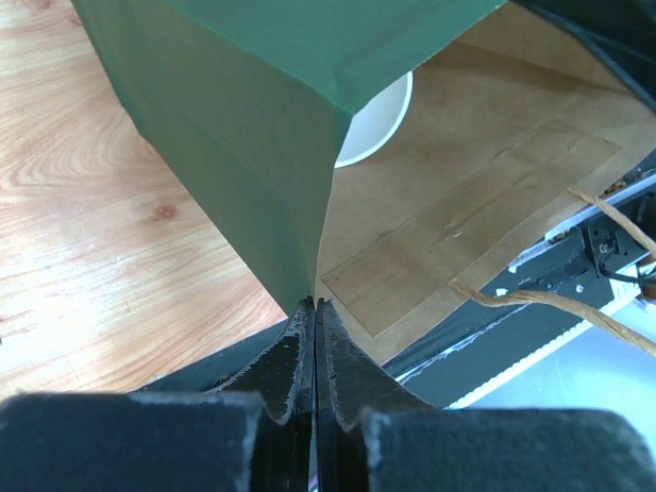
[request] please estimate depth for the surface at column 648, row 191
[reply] 54.2 centimeters.
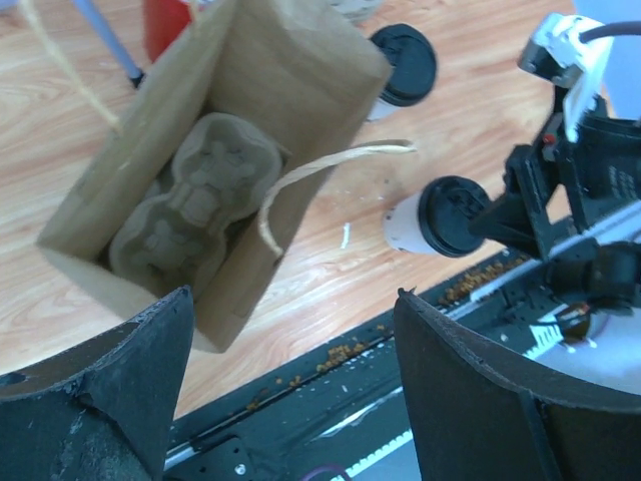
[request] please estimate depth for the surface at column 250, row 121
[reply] 46.2 centimeters.
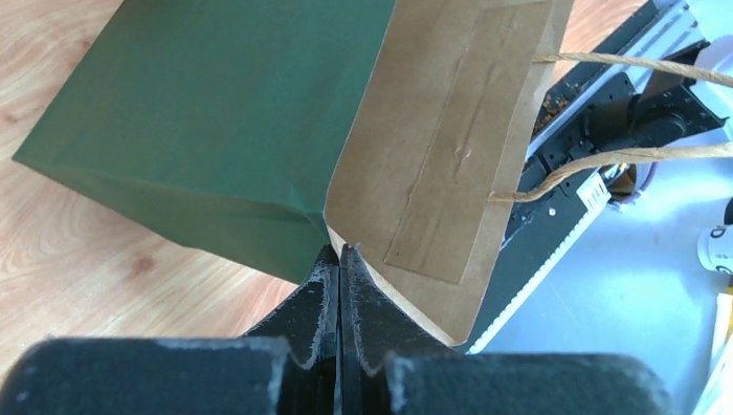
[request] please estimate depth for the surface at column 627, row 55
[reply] 63.3 centimeters.
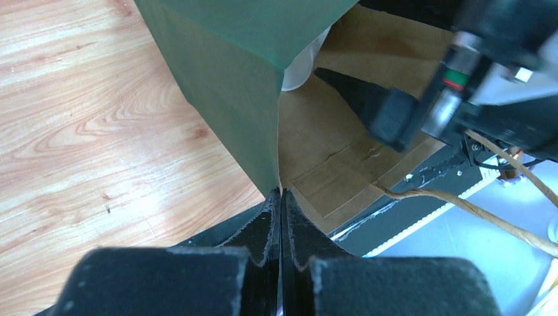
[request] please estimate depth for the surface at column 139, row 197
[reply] 33.9 centimeters.
